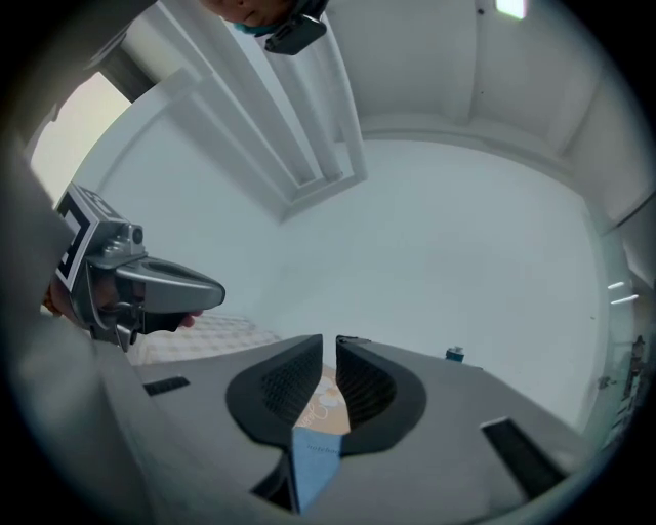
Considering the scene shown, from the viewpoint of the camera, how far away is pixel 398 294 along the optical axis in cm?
67.0

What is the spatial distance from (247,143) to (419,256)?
1.138 meters

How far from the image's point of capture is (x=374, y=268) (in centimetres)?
75.3

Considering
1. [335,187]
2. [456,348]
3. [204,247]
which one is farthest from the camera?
[335,187]

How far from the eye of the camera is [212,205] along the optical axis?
0.641 m

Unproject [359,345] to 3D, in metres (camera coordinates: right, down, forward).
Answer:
(0.020, 0.056, 0.093)

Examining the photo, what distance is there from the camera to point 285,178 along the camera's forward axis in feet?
3.469

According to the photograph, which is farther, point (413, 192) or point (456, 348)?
point (413, 192)

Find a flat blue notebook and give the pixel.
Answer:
(314, 455)

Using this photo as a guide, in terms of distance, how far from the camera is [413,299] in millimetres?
639

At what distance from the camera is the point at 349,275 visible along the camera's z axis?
78.4 cm

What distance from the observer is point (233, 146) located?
25.54 inches

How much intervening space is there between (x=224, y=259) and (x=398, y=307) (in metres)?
0.909

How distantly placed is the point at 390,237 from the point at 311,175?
0.801m

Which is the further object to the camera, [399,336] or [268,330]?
[268,330]

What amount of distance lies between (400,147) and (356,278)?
110.1 cm

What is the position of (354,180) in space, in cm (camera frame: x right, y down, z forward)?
(18.1, -55.0, 101.2)

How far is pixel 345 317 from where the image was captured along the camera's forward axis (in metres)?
0.711
